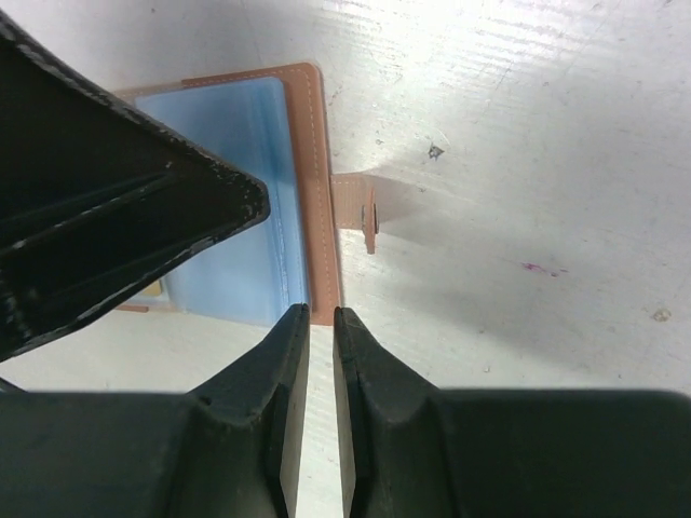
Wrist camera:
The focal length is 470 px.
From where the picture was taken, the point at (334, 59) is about 0.17 m away.
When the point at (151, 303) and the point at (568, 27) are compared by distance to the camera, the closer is the point at (568, 27).
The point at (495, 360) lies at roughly 0.19 m from the camera.
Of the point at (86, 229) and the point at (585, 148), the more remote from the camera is the point at (585, 148).
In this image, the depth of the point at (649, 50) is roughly 0.14 m.
